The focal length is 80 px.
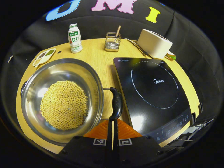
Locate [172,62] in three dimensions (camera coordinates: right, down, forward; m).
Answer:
(0.453, -0.188, 0.395)

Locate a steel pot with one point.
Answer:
[33, 97]

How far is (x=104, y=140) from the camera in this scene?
0.06 m

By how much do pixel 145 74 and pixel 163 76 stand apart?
75 mm

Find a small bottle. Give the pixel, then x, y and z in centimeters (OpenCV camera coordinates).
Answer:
(75, 38), at (-18.0, -25.4, 26.9)

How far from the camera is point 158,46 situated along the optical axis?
11.58 inches

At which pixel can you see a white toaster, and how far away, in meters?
(154, 43), 0.298 meters

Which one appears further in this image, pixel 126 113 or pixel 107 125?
pixel 126 113

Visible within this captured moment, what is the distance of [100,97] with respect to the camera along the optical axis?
16.2cm

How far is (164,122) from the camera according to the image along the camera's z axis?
0.14 meters

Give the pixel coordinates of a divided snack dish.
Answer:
(44, 55)

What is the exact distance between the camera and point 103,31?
1.619ft

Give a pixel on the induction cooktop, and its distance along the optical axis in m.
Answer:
[154, 93], 0.184 m

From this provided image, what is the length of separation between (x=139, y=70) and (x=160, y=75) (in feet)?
0.27

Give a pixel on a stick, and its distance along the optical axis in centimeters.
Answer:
(118, 30), 32.4 centimeters

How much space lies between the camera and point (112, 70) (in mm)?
295

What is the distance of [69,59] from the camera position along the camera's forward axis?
21.0 centimetres

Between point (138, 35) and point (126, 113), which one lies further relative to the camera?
point (138, 35)

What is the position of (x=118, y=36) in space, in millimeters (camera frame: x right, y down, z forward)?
(37, -335, 373)

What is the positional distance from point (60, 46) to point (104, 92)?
0.55 m

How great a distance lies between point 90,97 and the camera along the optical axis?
0.20 meters

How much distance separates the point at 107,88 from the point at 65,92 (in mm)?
139
